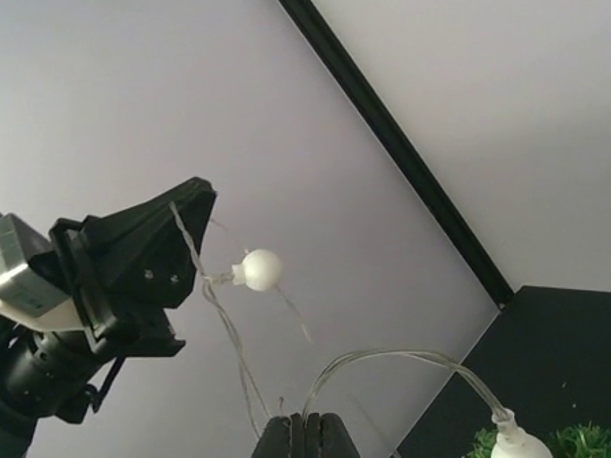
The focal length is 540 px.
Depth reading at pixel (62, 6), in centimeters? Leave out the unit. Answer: 69.7
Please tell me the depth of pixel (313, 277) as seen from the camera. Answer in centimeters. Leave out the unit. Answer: 84.8
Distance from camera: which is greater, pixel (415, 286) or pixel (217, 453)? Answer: pixel (415, 286)
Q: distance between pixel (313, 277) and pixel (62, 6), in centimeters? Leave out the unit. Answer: 51.7
